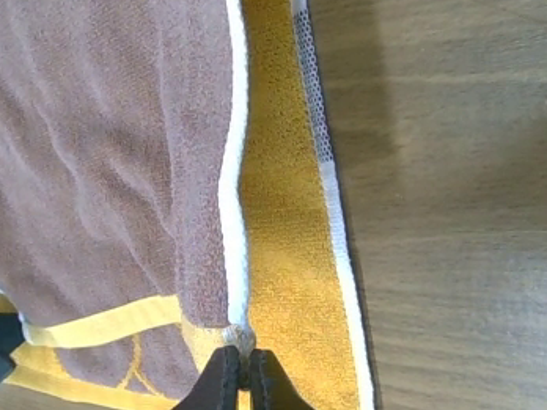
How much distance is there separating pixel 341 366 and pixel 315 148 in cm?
8.0

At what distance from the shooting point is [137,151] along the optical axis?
0.253 metres

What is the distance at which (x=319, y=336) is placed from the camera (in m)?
0.224

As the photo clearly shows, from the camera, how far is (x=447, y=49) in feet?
0.585

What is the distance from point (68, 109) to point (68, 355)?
5.29 inches

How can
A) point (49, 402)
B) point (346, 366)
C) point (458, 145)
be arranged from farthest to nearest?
point (49, 402) → point (346, 366) → point (458, 145)

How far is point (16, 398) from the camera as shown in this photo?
1.267 ft

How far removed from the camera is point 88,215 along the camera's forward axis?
0.281 meters

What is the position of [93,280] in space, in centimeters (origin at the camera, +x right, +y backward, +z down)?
(-8.6, -29.2, 3.6)

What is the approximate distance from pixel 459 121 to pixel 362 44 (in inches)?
1.47

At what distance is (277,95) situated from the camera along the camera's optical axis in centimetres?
20.7

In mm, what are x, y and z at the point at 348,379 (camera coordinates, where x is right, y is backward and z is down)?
(28, -222, 63)

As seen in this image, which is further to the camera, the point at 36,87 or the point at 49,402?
the point at 49,402

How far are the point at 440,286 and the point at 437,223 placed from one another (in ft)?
0.068

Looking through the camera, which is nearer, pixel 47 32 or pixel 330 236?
pixel 330 236

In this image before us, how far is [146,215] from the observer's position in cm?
26.2

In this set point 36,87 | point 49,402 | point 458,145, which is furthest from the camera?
point 49,402

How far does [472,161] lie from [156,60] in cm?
11.9

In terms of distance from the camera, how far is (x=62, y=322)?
1.018 ft

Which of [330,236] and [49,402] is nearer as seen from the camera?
[330,236]

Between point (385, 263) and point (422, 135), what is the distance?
0.044m

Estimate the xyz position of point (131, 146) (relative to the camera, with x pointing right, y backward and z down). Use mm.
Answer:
(-58, -254, -24)

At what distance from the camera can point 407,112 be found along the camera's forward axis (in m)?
0.189
